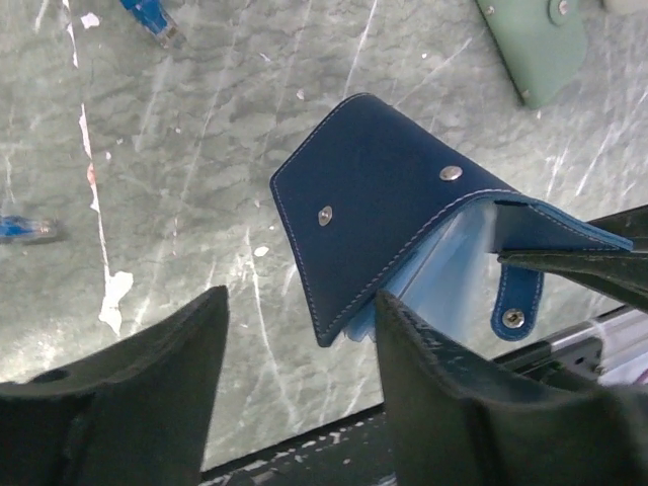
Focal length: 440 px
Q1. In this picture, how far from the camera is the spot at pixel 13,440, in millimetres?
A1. approx. 48 mm

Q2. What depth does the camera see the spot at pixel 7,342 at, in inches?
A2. approx. 8.0 in

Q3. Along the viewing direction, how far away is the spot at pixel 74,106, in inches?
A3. approx. 7.9 in

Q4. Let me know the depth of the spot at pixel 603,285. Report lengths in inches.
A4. approx. 7.3 in

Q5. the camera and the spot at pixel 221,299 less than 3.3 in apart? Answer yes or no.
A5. no

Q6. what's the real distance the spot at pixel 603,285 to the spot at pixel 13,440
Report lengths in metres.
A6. approx. 0.207 m

